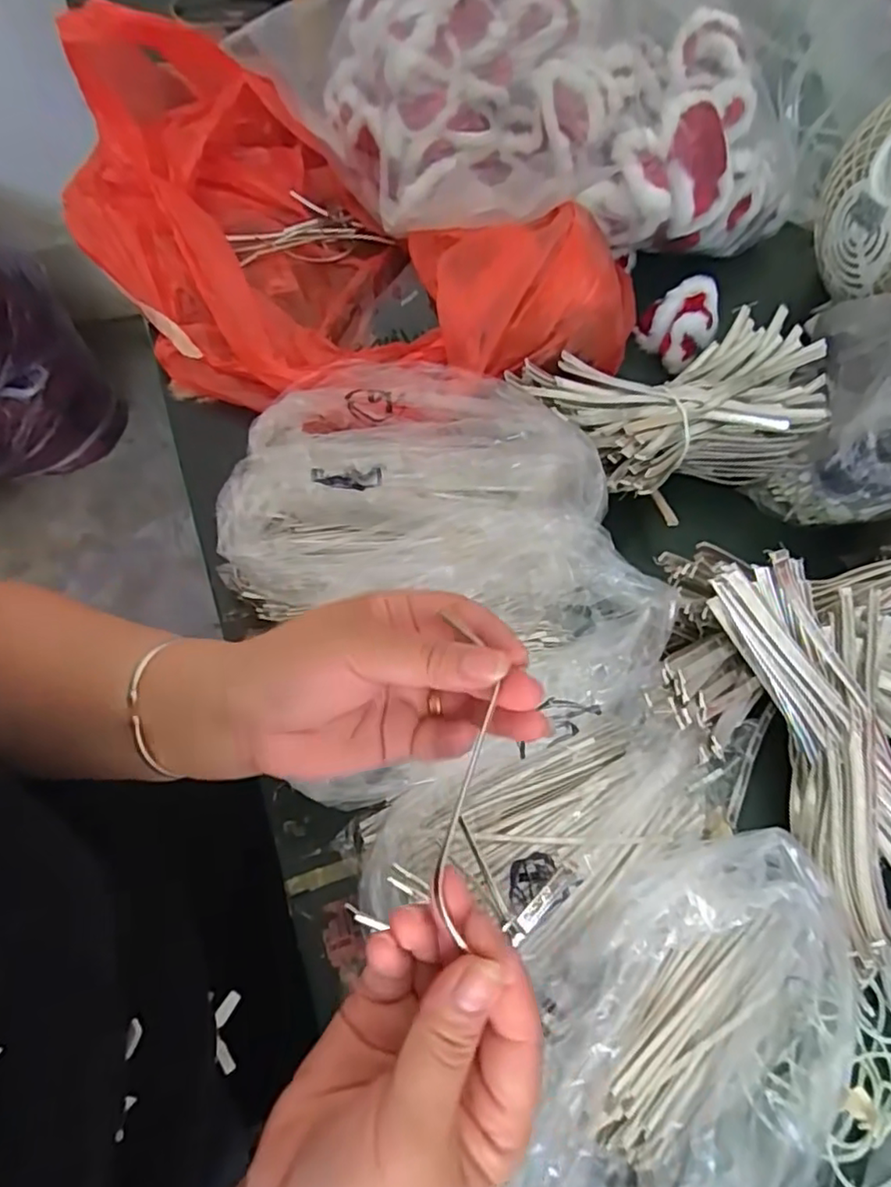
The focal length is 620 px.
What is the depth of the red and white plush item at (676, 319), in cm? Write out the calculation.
Endpoints: (644, 351), (716, 283)
Real size ≈ 9.6 cm
Size in the image = √((716 − 644)² + (351 − 283)²) = 99 px
Depth = focal length × real size / size in the image = 620 × 9.6 / 99 = 60.1 cm
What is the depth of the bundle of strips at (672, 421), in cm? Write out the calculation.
Endpoints: (558, 413), (825, 344)
Real size ≈ 23.1 cm
Size in the image = √((825 − 558)² + (413 − 344)²) = 276 px
Depth = focal length × real size / size in the image = 620 × 23.1 / 276 = 51.9 cm
